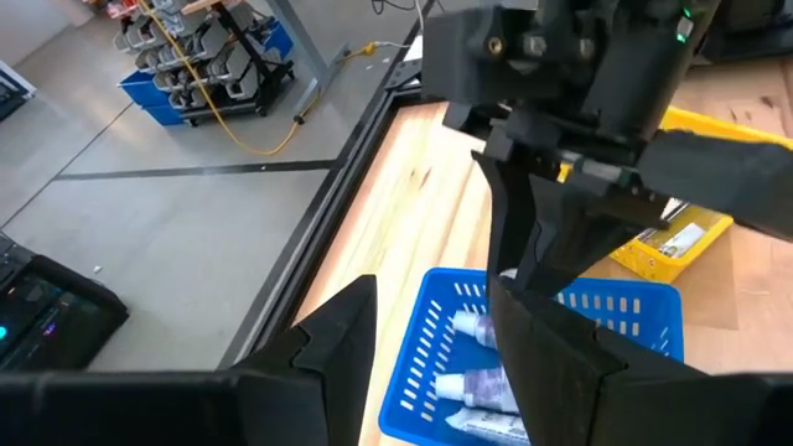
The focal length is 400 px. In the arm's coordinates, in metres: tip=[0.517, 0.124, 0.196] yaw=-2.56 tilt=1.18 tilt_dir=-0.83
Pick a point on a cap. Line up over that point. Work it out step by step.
Cap: pixel (450, 383)
Spot straight below the gripper: below the picture
Offset right in the picture ≈ -0.045 m
Offset up in the picture ≈ 0.055 m
Picture right, in the arm's axes = (cos(yaw), sin(yaw)) = (cos(-2.56), sin(-2.56)) = (-0.836, -0.549)
Picture up, in the arm's axes = (-sin(yaw), cos(yaw)) = (0.549, -0.836)
Move = offset right × picture right + offset up × picture up = -0.045 × (-0.836, -0.549) + 0.055 × (0.549, -0.836) = (0.068, -0.021) m
Goal = tip + move = (0.517, 0.124) + (0.068, -0.021) = (0.585, 0.103) m
Length of the move = √(0.068² + (-0.021)²) = 0.071 m
Already lined up (within 0.02 m)? 0.071 ≥ 0.02, so no
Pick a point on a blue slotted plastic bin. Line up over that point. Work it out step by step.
Blue slotted plastic bin: pixel (637, 307)
Spot straight below the gripper: below the picture
Offset right in the picture ≈ 0.077 m
Offset up in the picture ≈ 0.069 m
Picture right, in the arm's axes = (cos(yaw), sin(yaw)) = (cos(-2.56), sin(-2.56)) = (-0.836, -0.549)
Picture up, in the arm's axes = (-sin(yaw), cos(yaw)) = (0.549, -0.836)
Move = offset right × picture right + offset up × picture up = 0.077 × (-0.836, -0.549) + 0.069 × (0.549, -0.836) = (-0.026, -0.100) m
Goal = tip + move = (0.517, 0.124) + (-0.026, -0.100) = (0.491, 0.024) m
Length of the move = √((-0.026)² + (-0.100)²) = 0.103 m
Already lined up (within 0.02 m)? 0.103 ≥ 0.02, so no
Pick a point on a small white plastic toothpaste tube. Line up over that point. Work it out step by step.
Small white plastic toothpaste tube: pixel (477, 388)
Spot straight below the gripper: below the picture
Offset right in the picture ≈ -0.027 m
Offset up in the picture ≈ 0.048 m
Picture right, in the arm's axes = (cos(yaw), sin(yaw)) = (cos(-2.56), sin(-2.56)) = (-0.836, -0.549)
Picture up, in the arm's axes = (-sin(yaw), cos(yaw)) = (0.549, -0.836)
Move = offset right × picture right + offset up × picture up = -0.027 × (-0.836, -0.549) + 0.048 × (0.549, -0.836) = (0.049, -0.025) m
Goal = tip + move = (0.517, 0.124) + (0.049, -0.025) = (0.566, 0.099) m
Length of the move = √(0.049² + (-0.025)²) = 0.055 m
Already lined up (within 0.02 m)? 0.055 ≥ 0.02, so no
